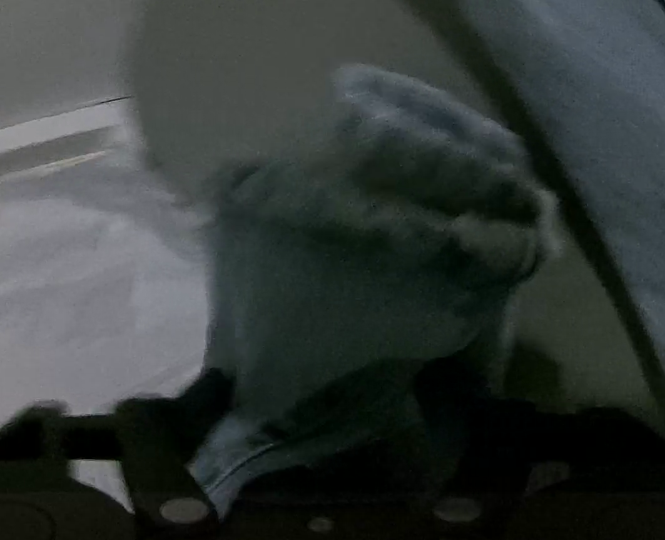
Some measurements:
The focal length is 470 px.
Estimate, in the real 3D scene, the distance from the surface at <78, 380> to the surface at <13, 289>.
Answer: approx. 4.2 in
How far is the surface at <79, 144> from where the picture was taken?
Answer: approx. 16.8 in
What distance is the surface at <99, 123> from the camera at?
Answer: approx. 16.9 in
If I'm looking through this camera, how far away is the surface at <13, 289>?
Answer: approx. 14.0 in
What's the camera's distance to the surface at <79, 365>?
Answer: approx. 14.8 in
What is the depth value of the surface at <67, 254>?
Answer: approx. 15.1 in
